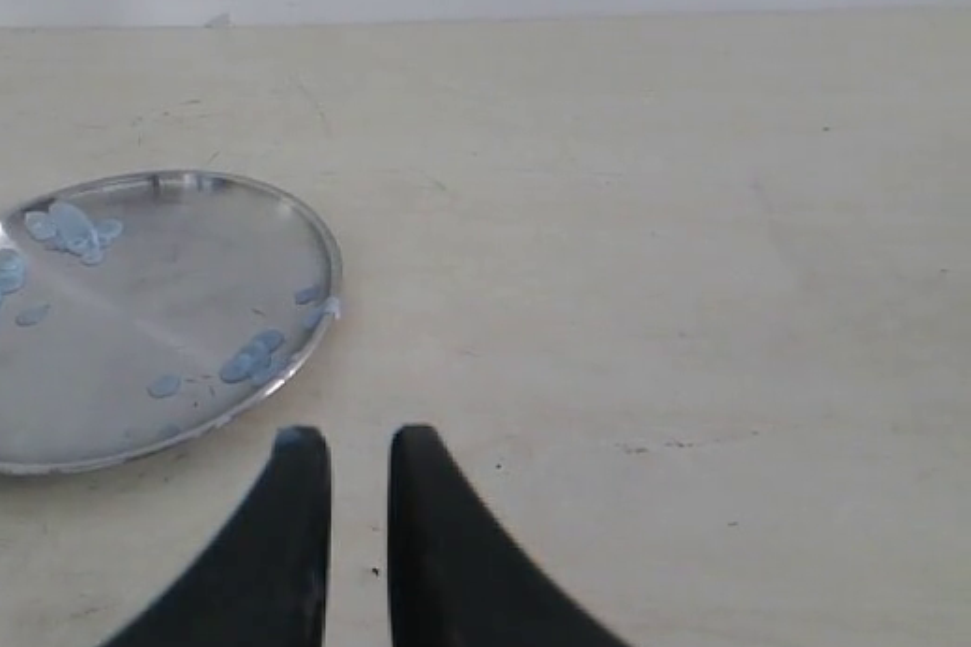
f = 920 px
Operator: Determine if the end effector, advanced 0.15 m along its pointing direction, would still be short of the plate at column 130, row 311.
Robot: Yep.
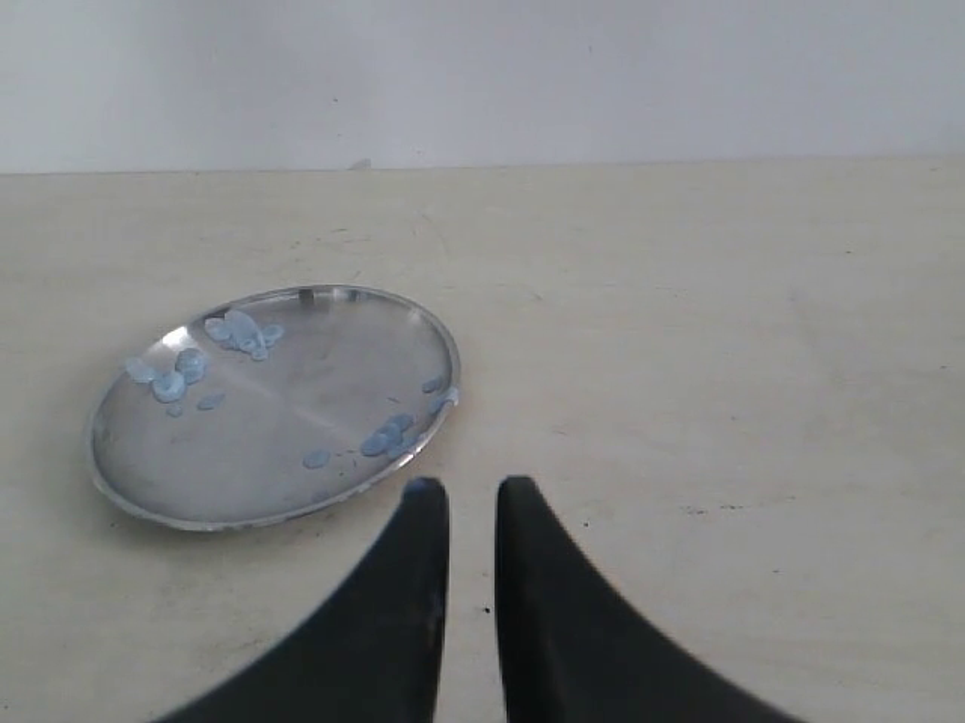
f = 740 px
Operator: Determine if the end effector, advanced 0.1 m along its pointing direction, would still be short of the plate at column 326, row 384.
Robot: Yep.
